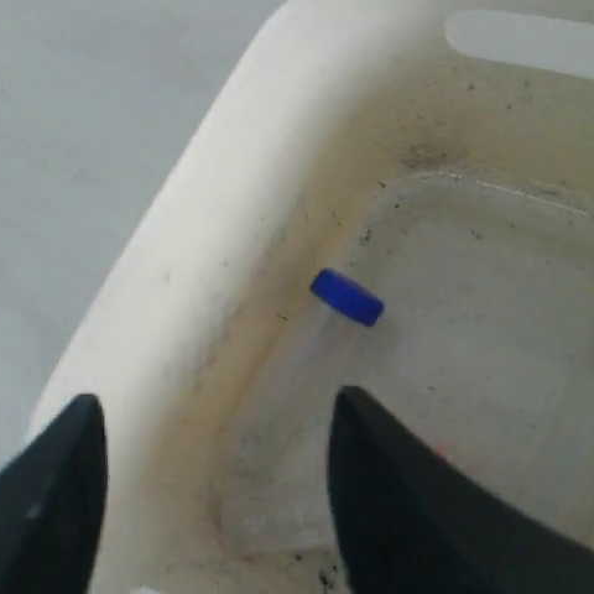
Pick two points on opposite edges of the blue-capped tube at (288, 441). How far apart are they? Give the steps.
Physical size ≈ 13.5 cm
Opposite edges: (264, 551), (327, 268)
Size in pixels = √((327 − 264)² + (551 − 268)²) = 290 px
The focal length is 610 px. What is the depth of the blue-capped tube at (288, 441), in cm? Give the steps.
Depth = focal length × physical size / size in pixels = 610 × 13.5 / 290 = 28.4 cm
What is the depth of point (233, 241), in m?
0.247
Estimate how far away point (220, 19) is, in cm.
42.5
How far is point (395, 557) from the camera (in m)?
0.070
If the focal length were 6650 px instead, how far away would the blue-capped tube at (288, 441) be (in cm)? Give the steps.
Depth = focal length × physical size / size in pixels = 6650 × 13.5 / 290 = 309.6 cm
